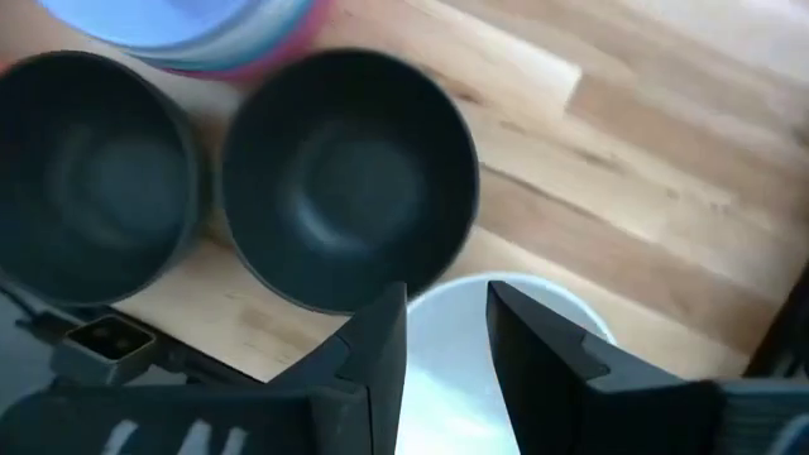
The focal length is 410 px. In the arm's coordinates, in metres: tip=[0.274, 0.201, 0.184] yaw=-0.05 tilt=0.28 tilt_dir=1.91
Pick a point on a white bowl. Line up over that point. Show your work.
White bowl: pixel (453, 422)
Where the gripper would land: (454, 235)
Gap right in the picture ≈ 0.001 m
Gap up in the picture ≈ -0.150 m
Picture right, in the arm's axes = (cos(yaw), sin(yaw)) = (cos(-0.05), sin(-0.05)) = (0.999, -0.050)
Picture up, in the arm's axes = (-sin(yaw), cos(yaw)) = (0.050, 0.999)
Move = gap right × picture right + gap up × picture up = 0.001 × (0.999, -0.050) + (-0.150) × (0.050, 0.999) = (-0.007, -0.150) m
New position = tip + move = (0.274, 0.201) + (-0.007, -0.150) = (0.267, 0.051) m
Distance to move = √((-0.007)² + (-0.150)²) = 0.150 m
Lined up before the move (within 0.02 m)? 0.150 ≥ 0.02, so no
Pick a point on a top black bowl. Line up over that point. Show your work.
Top black bowl: pixel (349, 182)
Where the gripper would land: (454, 235)
Gap right in the picture ≈ -0.077 m
Gap up in the picture ≈ 0.032 m
Picture right, in the arm's axes = (cos(yaw), sin(yaw)) = (cos(-0.05), sin(-0.05)) = (0.999, -0.050)
Picture up, in the arm's axes = (-sin(yaw), cos(yaw)) = (0.050, 0.999)
Move = gap right × picture right + gap up × picture up = -0.077 × (0.999, -0.050) + 0.032 × (0.050, 0.999) = (-0.075, 0.036) m
New position = tip + move = (0.274, 0.201) + (-0.075, 0.036) = (0.199, 0.237) m
Distance to move = √((-0.075)² + 0.036²) = 0.083 m
Lined up before the move (within 0.02 m)? 0.083 ≥ 0.02, so no
